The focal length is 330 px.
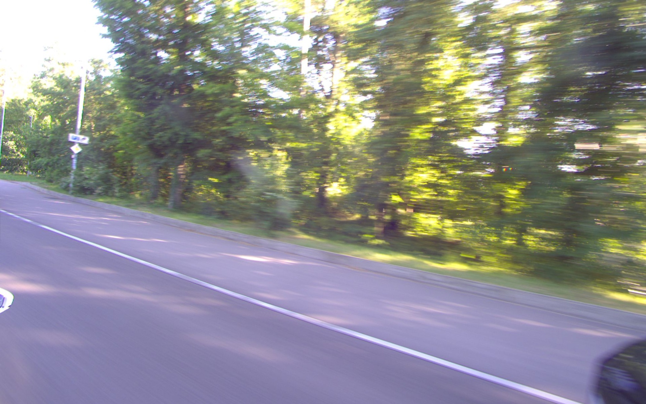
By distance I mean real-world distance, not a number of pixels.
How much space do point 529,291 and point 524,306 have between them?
625 mm

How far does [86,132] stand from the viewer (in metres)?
25.8

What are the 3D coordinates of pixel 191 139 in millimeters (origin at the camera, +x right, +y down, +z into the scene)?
(-6884, -3568, 17181)

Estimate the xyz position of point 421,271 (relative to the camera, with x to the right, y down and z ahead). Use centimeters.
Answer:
(253, 152, 866)

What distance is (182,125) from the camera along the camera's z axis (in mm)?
16731

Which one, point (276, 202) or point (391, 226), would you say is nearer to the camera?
point (276, 202)

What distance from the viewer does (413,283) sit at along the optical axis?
8.43 meters

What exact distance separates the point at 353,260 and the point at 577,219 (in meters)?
5.96

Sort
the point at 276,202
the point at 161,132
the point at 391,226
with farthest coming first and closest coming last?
the point at 391,226
the point at 161,132
the point at 276,202

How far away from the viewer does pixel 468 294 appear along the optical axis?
797 cm

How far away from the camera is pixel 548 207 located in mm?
7899

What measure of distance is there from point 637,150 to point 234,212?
1311cm

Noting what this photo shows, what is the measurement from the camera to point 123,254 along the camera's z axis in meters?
7.50

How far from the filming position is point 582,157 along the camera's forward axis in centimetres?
753

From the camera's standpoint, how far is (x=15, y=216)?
36.7ft

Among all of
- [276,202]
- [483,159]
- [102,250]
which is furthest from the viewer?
[276,202]

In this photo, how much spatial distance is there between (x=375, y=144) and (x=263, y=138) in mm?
5457

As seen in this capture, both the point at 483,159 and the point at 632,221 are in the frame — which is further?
the point at 483,159

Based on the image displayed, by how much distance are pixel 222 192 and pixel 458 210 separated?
11666 millimetres

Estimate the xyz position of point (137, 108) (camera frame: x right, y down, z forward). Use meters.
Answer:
(-9.44, -4.99, 16.76)

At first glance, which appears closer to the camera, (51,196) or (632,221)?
(632,221)

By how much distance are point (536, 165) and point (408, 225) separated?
38.4ft

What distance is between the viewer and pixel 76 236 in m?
9.09
